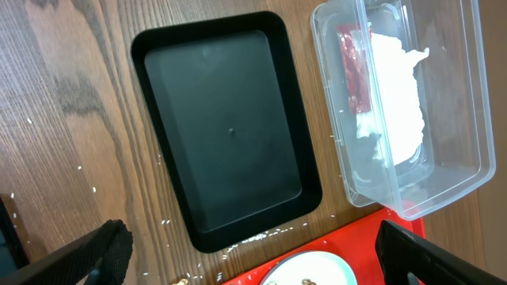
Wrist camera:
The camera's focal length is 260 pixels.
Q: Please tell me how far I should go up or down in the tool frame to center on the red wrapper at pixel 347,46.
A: up by 3.4 cm
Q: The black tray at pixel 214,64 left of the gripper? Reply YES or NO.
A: YES
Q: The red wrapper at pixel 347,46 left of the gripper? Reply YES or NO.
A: NO
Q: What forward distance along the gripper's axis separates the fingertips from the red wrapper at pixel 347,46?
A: 34.1 cm
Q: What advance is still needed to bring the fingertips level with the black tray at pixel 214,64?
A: 28.1 cm
